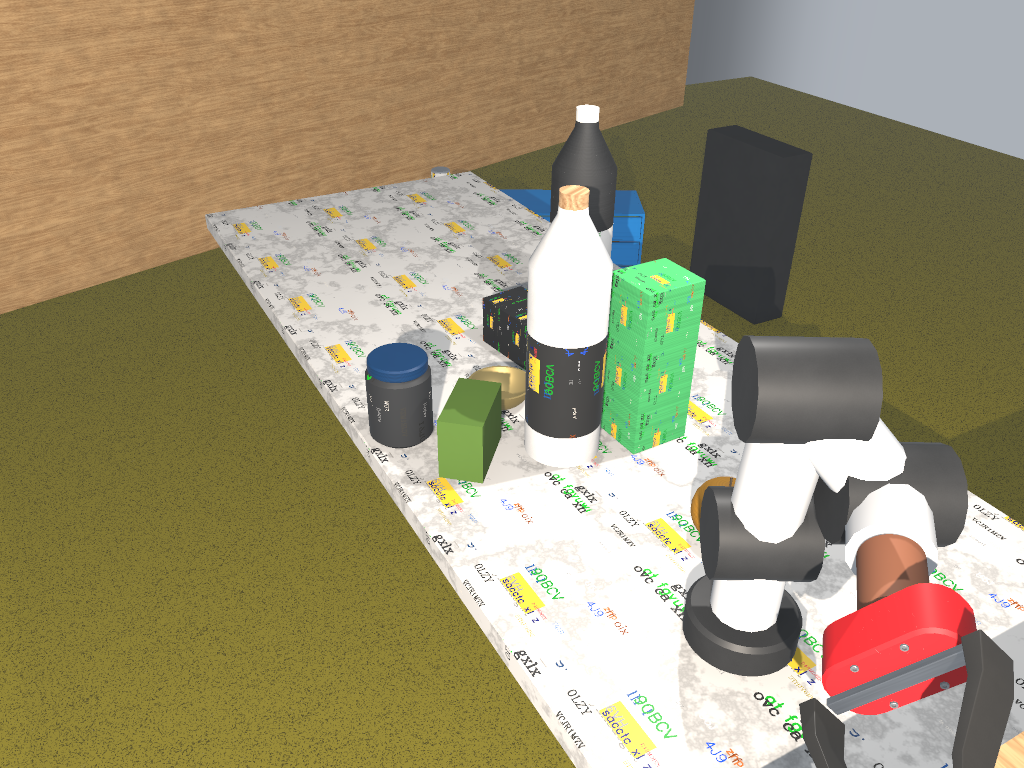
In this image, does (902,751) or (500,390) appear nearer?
(902,751)

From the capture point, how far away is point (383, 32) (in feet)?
13.506

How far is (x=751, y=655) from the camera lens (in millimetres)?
743

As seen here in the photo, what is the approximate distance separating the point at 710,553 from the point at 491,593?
22.1cm

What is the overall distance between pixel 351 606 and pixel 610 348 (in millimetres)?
1327

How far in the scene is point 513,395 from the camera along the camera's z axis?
3.713 feet

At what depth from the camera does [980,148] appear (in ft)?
17.466

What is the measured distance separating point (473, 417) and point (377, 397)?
0.119 meters

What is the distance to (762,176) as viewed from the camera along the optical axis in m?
3.122

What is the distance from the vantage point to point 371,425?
3.397 ft

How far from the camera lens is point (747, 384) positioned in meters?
0.624

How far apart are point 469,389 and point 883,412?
7.296 feet

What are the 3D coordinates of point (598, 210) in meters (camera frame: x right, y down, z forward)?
(0.115, -0.231, 1.186)

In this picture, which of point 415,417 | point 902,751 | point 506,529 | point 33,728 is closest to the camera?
point 902,751

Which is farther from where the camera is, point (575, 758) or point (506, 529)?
point (506, 529)

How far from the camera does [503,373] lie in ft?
3.754

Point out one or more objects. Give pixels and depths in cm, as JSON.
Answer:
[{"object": "jar", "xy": [399, 395], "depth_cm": 99.3}, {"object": "bottle", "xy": [567, 336], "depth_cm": 92.2}]

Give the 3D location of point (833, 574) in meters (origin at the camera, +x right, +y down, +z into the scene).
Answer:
(0.314, 0.186, 0.869)
